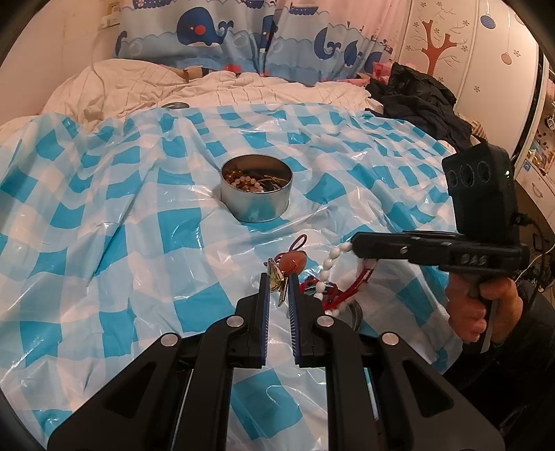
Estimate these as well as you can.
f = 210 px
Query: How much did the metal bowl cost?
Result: I can't tell the bowl's price from the photo.
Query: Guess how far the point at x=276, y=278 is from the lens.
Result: 5.7 inches
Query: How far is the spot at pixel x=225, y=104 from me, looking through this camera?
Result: 25.3 inches
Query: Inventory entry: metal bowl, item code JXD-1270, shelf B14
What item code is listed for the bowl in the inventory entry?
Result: JXD-1270
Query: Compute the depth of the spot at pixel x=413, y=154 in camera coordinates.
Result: 22.1 inches
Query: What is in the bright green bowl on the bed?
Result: The bowl is silver, not green; it holds small mixed items
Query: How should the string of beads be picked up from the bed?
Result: Gently, without pulling on the string
